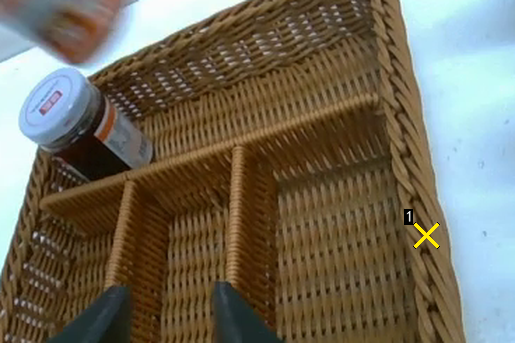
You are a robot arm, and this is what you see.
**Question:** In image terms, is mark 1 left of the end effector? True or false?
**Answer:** false

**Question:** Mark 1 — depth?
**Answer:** About 23.9 centimeters.

